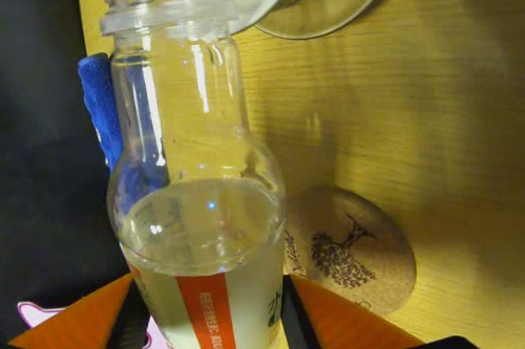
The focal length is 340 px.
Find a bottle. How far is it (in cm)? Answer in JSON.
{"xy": [195, 180], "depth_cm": 8.7}
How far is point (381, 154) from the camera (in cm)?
13.6
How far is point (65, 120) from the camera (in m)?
0.464
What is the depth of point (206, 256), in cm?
8.7
